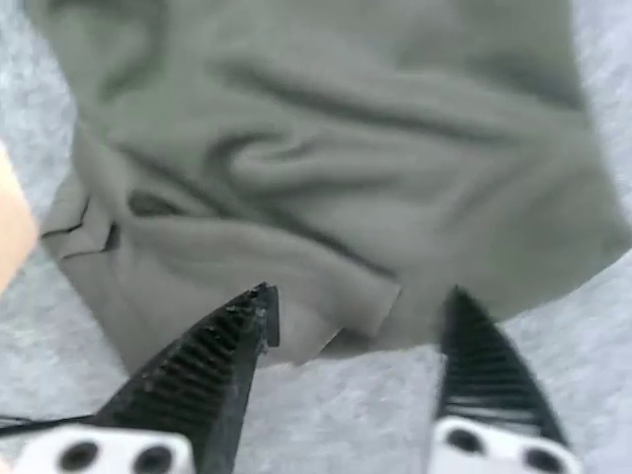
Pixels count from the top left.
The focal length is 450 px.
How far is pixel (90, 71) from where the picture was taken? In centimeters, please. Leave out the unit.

14.7

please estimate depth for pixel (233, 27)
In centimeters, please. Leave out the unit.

14.3

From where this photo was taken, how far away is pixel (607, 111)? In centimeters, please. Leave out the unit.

16.3

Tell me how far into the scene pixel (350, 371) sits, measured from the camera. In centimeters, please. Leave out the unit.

21.6

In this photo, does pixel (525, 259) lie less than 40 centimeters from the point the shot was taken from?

Yes.

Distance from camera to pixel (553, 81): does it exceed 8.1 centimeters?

Yes.

